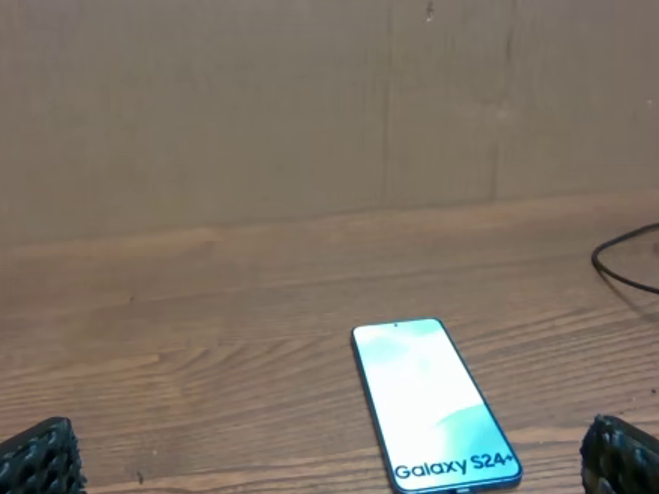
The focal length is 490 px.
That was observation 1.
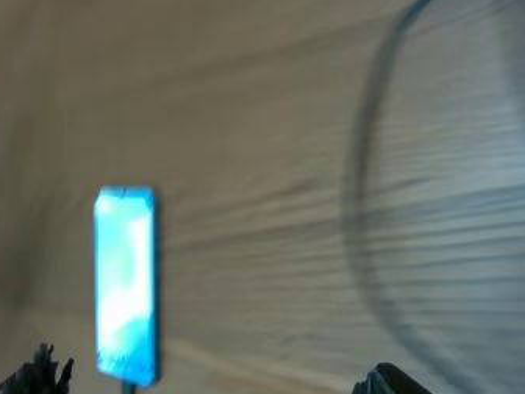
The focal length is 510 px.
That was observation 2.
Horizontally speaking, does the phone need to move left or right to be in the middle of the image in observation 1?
left

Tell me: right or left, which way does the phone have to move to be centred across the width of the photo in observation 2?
right

